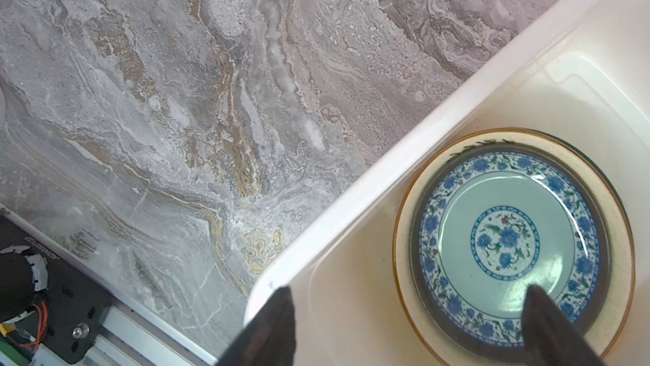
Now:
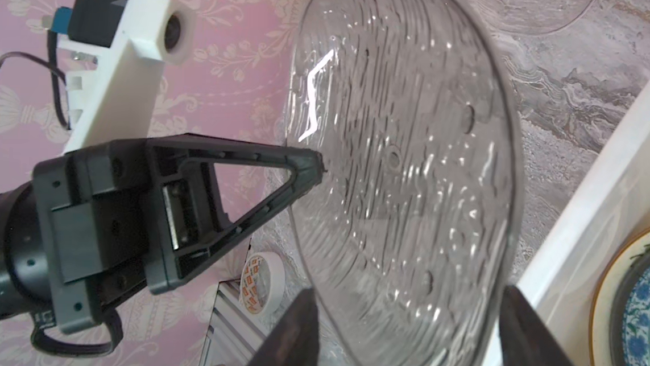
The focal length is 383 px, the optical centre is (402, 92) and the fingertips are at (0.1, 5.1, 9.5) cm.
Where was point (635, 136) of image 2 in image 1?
[508, 67]
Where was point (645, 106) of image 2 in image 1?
[525, 42]
